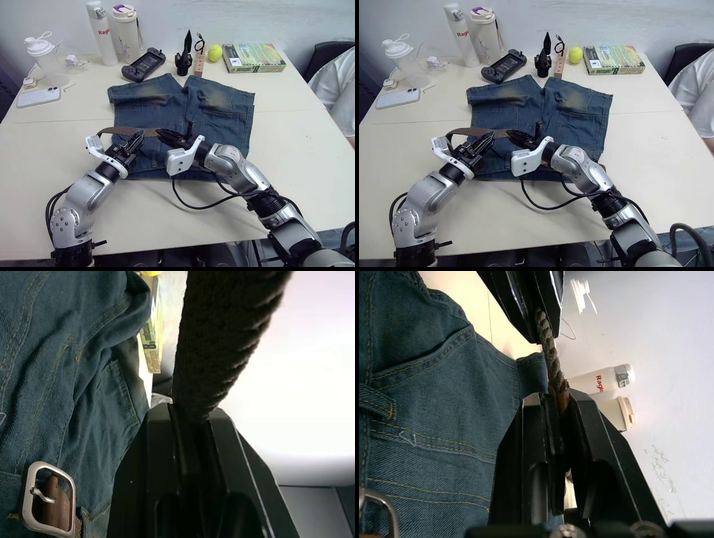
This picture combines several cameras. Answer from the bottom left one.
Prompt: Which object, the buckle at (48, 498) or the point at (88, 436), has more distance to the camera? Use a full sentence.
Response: Of the buckle at (48, 498) and the point at (88, 436), the more distant from the viewpoint is the point at (88, 436).

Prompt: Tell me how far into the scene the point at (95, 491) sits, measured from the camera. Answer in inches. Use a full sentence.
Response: The camera sees the point at (95, 491) at a depth of 10.3in.

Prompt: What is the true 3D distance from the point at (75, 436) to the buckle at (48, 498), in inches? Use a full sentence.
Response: The Euclidean distance from the point at (75, 436) to the buckle at (48, 498) measures 2.7in.

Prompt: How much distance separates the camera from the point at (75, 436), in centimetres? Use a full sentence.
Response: In camera coordinates, the point at (75, 436) has a depth of 22.5cm.

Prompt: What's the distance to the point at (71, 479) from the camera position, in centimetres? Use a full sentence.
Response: The camera sees the point at (71, 479) at a depth of 18.7cm.

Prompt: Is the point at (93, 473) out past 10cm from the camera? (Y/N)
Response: Y

